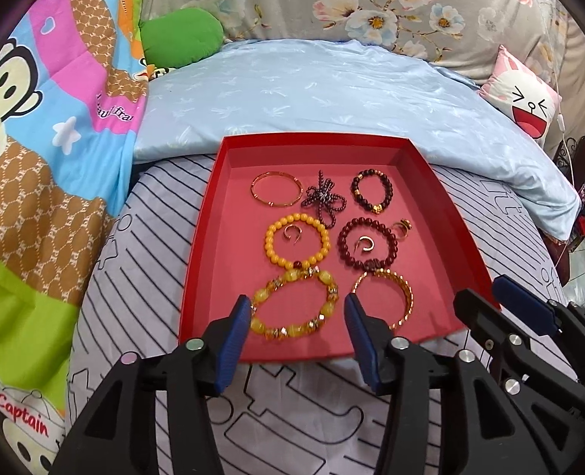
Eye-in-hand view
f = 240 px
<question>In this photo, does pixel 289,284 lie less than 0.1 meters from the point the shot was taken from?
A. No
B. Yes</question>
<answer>A</answer>
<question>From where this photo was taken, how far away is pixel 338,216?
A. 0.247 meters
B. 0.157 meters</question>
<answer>A</answer>
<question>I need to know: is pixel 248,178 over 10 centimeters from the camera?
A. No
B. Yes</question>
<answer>B</answer>
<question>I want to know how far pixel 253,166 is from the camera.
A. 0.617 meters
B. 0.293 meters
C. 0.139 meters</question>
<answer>B</answer>
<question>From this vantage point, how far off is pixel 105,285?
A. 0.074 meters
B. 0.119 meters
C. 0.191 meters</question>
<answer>C</answer>
